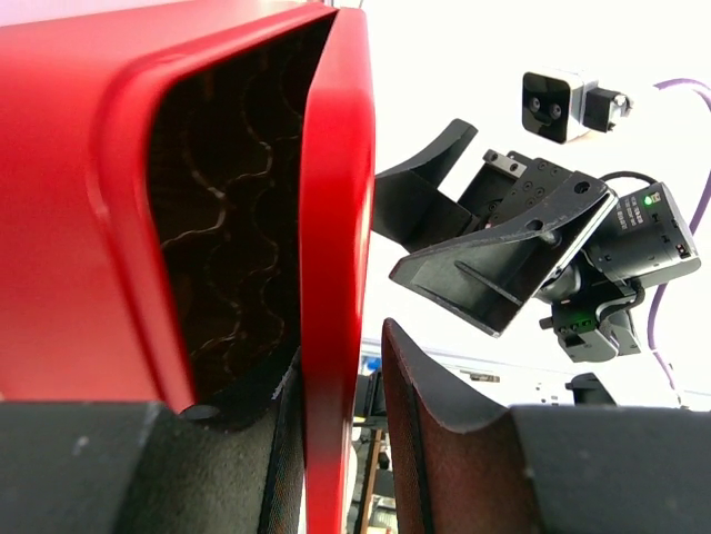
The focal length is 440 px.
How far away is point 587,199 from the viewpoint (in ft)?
0.739

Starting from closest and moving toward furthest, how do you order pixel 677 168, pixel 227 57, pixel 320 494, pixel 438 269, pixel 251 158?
pixel 227 57
pixel 320 494
pixel 251 158
pixel 438 269
pixel 677 168

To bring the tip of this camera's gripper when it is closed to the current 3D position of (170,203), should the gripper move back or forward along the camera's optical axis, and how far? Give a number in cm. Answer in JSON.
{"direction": "back", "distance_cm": 2.4}

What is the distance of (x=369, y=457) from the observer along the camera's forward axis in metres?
2.741

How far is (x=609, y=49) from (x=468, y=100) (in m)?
0.191

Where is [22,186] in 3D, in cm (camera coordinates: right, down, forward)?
(-6.0, -1.5, 7.8)

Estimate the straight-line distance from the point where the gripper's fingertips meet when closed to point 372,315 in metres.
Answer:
0.815

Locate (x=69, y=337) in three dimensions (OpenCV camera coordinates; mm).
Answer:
(-68, 16, 102)

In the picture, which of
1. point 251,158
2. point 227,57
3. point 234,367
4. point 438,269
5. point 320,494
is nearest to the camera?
point 227,57

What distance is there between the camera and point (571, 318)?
357mm

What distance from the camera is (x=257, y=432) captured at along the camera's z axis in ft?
0.176

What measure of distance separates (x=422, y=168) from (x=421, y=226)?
43 mm

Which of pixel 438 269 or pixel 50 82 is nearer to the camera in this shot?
pixel 50 82

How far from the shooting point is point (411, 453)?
66mm

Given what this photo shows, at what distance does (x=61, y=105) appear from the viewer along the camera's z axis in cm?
7.4

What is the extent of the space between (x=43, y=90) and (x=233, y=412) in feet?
0.209

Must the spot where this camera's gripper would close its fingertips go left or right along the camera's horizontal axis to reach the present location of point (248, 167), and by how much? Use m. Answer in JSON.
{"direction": "left", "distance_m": 0.037}

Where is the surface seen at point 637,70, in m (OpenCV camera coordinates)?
(0.381, -0.270, 0.585)

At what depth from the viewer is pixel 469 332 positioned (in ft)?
3.062

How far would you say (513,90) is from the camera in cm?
63.2

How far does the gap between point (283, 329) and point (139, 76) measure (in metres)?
0.150

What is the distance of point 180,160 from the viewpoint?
0.124 meters

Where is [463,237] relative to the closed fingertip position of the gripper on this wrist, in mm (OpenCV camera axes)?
(60, -35, 82)

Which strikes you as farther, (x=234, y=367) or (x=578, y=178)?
(x=578, y=178)

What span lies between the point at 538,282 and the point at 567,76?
13.2 cm

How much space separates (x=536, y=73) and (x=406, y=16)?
14.97 inches
